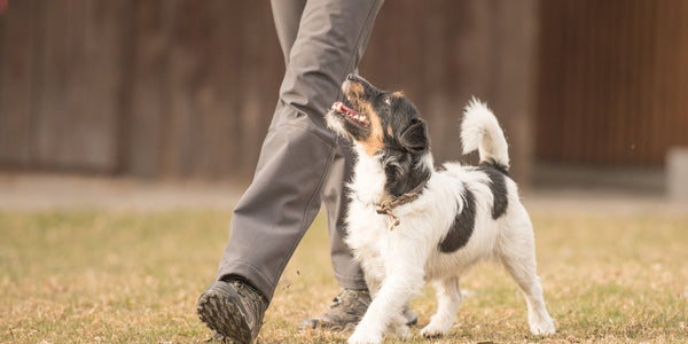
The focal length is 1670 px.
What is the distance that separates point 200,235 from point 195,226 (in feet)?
1.91

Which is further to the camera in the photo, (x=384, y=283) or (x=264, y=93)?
(x=264, y=93)

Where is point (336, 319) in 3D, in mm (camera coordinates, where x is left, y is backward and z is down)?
(33, -7434, 657)

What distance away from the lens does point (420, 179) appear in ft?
22.4

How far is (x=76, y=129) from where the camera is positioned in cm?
2102

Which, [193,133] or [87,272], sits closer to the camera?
[87,272]

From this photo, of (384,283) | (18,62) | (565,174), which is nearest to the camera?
(384,283)

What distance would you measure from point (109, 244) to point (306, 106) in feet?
27.0

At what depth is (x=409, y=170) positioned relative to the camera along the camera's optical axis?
680 cm

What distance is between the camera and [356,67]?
7371 mm

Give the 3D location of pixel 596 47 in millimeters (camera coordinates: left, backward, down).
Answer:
(-4331, -28547, -2131)

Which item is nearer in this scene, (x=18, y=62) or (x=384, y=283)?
(x=384, y=283)

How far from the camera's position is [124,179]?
21.0 meters

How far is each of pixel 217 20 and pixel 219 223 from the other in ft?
16.2

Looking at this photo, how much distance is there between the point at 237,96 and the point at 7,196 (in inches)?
150

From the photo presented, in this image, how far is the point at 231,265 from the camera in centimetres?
648

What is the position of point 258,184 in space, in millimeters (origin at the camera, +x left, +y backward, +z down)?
(342, -6664, 48)

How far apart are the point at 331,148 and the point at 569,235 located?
8.77m

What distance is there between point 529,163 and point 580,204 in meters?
1.23

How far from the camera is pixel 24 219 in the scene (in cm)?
1595

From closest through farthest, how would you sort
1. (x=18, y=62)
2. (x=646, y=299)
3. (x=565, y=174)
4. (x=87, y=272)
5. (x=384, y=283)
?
(x=384, y=283), (x=646, y=299), (x=87, y=272), (x=18, y=62), (x=565, y=174)

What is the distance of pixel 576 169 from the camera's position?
28.0 meters

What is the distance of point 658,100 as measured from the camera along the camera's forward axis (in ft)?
91.0
